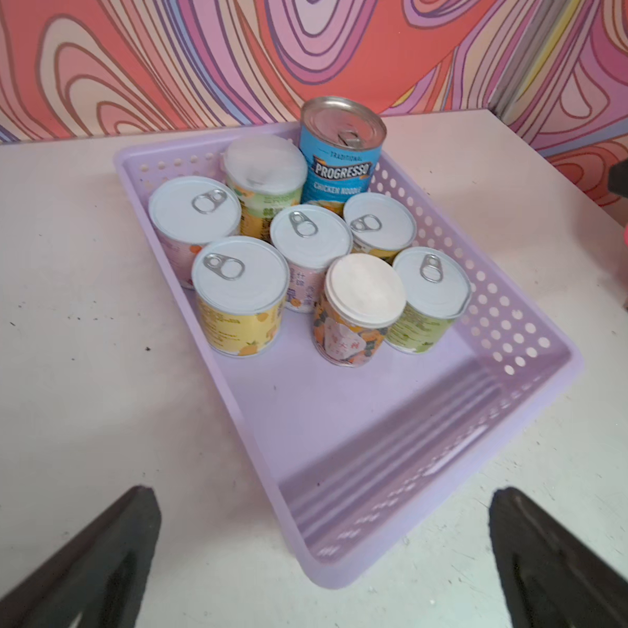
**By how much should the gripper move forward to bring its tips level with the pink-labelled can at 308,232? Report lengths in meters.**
About 0.250 meters, forward only.

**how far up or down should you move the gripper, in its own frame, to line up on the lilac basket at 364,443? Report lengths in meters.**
Move the gripper 0.130 meters down.

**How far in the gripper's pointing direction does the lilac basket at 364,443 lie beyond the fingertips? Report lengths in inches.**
About 5.7 inches, forward only.

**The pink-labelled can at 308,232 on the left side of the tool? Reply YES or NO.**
YES

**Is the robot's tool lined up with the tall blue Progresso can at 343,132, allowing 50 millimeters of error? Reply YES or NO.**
NO

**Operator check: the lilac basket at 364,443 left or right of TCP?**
Pretty sure it's right.

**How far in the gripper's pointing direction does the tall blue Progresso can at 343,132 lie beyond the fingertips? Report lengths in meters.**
Estimated 0.305 meters.

